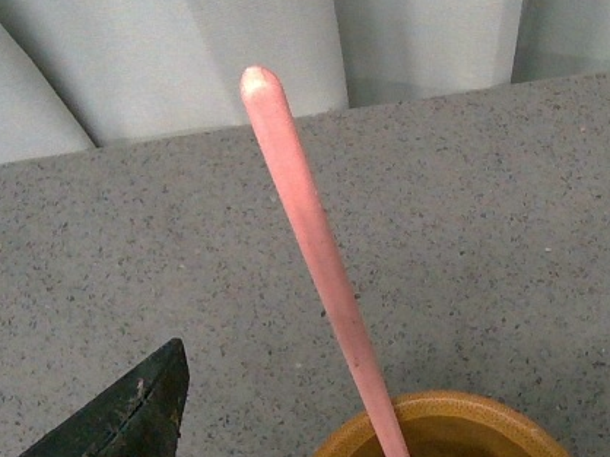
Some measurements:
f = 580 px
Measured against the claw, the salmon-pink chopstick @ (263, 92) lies left.
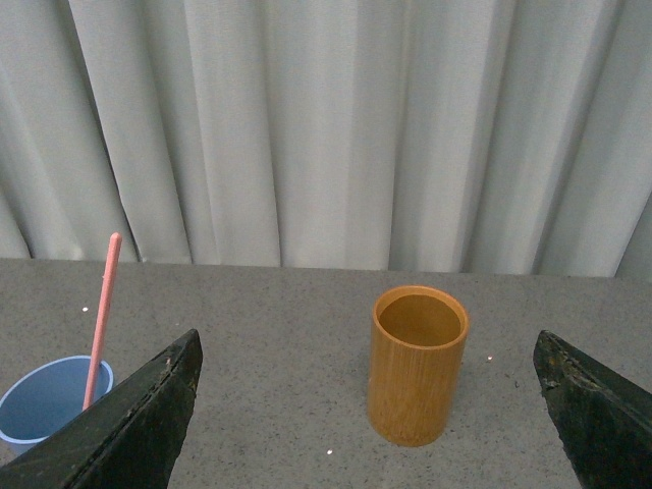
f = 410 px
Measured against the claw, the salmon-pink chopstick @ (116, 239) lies left.
